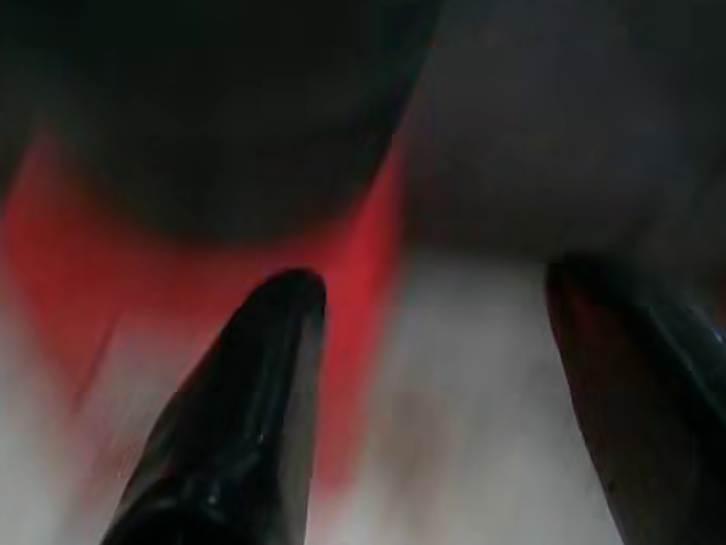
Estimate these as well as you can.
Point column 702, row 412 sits 61 mm from the camera.
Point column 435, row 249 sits 883 mm from the camera.
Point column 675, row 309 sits 73 mm from the camera.
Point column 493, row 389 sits 831 mm from the camera.
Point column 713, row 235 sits 976 mm from the camera.
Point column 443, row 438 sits 798 mm from the camera.
